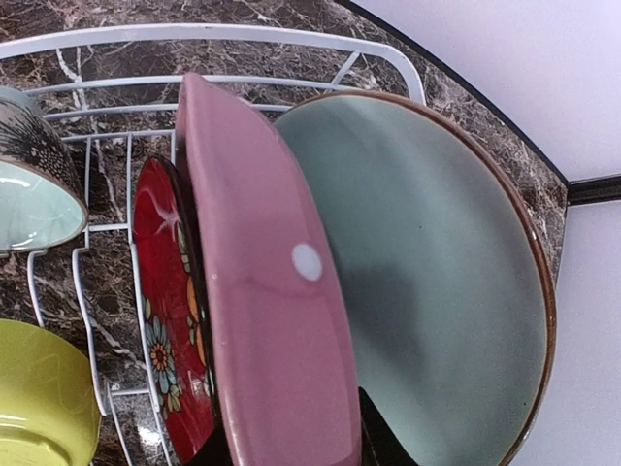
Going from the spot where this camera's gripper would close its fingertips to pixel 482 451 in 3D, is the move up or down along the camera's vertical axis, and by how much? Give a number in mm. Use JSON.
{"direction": "down", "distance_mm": 19}

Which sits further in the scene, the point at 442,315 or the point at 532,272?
the point at 442,315

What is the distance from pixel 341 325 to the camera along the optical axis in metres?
0.060

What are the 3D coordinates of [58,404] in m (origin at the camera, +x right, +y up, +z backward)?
(-0.113, -0.080, -0.112)

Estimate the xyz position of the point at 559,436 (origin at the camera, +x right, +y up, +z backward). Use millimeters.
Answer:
(380, -298, -322)

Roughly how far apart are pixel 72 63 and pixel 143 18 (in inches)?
2.75

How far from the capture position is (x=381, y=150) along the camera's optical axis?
0.381ft

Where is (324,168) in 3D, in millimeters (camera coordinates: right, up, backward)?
(10, 29, -146)

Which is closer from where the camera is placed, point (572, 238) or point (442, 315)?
point (442, 315)

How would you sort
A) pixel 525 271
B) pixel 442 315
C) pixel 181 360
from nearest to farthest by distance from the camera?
pixel 525 271, pixel 442 315, pixel 181 360

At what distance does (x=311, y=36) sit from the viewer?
13.7 centimetres

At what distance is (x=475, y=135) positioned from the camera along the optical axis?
0.331m

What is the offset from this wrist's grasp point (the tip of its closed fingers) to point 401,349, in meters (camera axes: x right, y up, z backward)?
(0.039, 0.006, -0.027)

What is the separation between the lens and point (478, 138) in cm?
33.3

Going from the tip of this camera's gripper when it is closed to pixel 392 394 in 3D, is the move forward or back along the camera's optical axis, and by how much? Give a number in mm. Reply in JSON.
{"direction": "forward", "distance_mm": 30}

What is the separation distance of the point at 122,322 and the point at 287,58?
0.247 metres

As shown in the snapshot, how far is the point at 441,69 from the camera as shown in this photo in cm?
32.2

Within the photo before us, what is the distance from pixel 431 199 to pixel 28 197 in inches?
8.21

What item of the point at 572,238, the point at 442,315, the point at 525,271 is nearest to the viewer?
the point at 525,271

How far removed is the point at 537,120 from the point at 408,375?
432 mm

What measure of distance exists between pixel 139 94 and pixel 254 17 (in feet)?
0.404

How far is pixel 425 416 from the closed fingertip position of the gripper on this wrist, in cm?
5.2

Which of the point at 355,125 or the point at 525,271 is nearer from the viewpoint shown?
the point at 525,271

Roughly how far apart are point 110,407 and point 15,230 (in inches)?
5.58

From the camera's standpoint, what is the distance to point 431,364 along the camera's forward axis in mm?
108

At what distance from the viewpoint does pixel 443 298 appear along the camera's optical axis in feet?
0.339

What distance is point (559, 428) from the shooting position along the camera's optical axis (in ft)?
1.079
